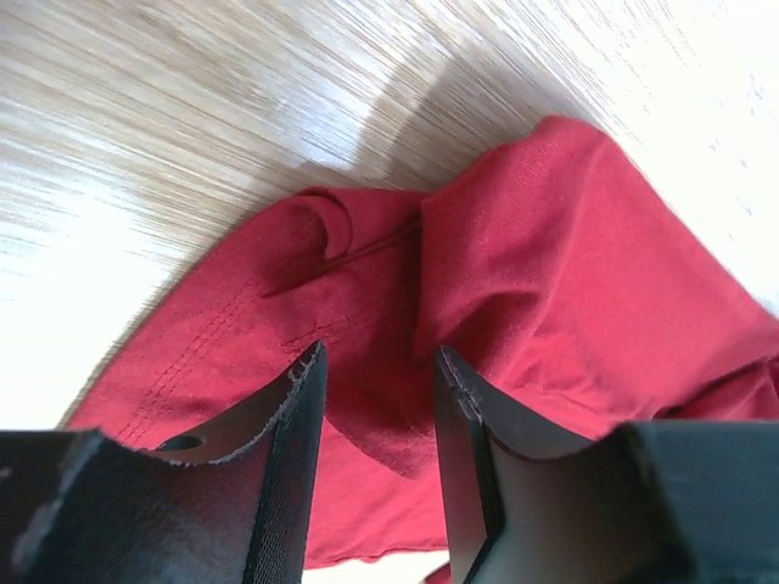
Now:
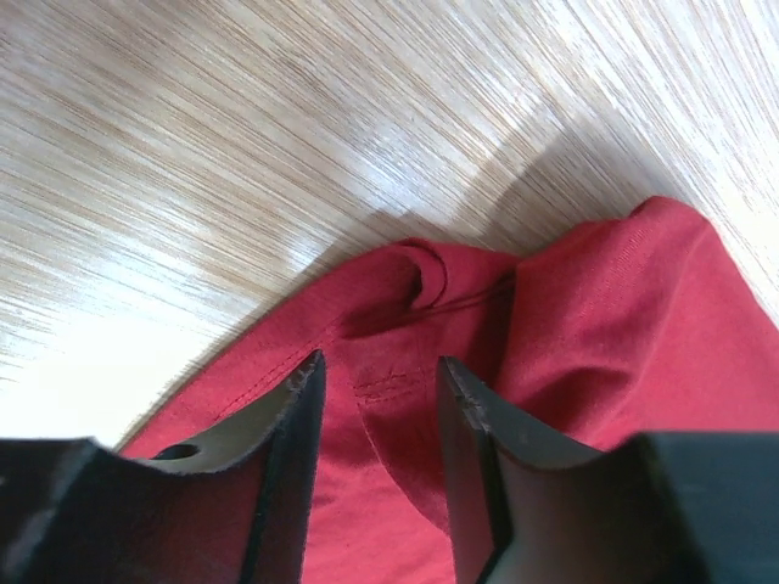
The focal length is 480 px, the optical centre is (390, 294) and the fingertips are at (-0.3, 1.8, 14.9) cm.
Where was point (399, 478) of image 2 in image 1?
[340, 424]
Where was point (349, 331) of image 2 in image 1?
[267, 289]
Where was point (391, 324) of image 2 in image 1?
[308, 276]
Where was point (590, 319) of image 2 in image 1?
[494, 245]
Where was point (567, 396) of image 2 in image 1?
[483, 323]
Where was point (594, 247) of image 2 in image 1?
[488, 175]
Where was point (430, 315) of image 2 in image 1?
[345, 263]
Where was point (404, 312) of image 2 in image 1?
[319, 262]
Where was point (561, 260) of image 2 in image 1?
[458, 193]
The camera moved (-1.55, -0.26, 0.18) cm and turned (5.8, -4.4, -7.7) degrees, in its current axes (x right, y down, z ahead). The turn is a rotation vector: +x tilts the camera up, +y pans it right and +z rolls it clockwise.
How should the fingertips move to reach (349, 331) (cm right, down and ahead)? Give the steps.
In image 1: (267, 289)
Lens distortion: small
Corrected for the turn = (267, 289) rotated by (-5.8, 4.4, 7.7) degrees = (304, 323)
Shift in x = 304 - 349 = -45 px
Pixels from centre = 304 - 390 = -86 px
Depth = (focal length × move right - pixels from centre × move ahead) / shift = (480 × (-1.55) - (-86) × 0.18) / (-45) = (-744 - (-15.48)) / (-45) = -728.52 / (-45) = 16.2 cm
Right of the camera = (x - centre x) × depth / focal length = (349 - 390) × 16.2 / 480 = -1.4 cm
Down from the camera = (y - centre y) × depth / focal length = (331 - 294) × 16.2 / 480 = 1.2 cm
From the fingertips = (right, down, depth) - fingertips = (-1.4, 1.2, 16.2) - (-0.3, 1.8, 14.9) = (-1.1, -0.6, 1.3) cm
Between the fingers? maybe
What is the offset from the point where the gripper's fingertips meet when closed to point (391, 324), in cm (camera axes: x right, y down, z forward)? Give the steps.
In image 1: (308, 276)
Lens distortion: small
Corrected for the turn = (308, 276) rotated by (-5.8, 4.4, 7.7) degrees = (345, 316)
Shift in x = 345 - 391 = -46 px
Pixels from centre = 345 - 390 = -45 px
Depth = (focal length × move right - pixels from centre × move ahead) / shift = (480 × (-1.55) - (-45) × 0.18) / (-46) = (-744 - (-8.1)) / (-46) = -735.9 / (-46) = 16.0 cm
Right of the camera = (x - centre x) × depth / focal length = (391 - 390) × 16.0 / 480 = 0.0 cm
Down from the camera = (y - centre y) × depth / focal length = (324 - 294) × 16.0 / 480 = 1.0 cm
From the fingertips = (right, down, depth) - fingertips = (0.0, 1.0, 16.0) - (-0.3, 1.8, 14.9) = (0.3, -0.8, 1.1) cm
Between the fingers? maybe
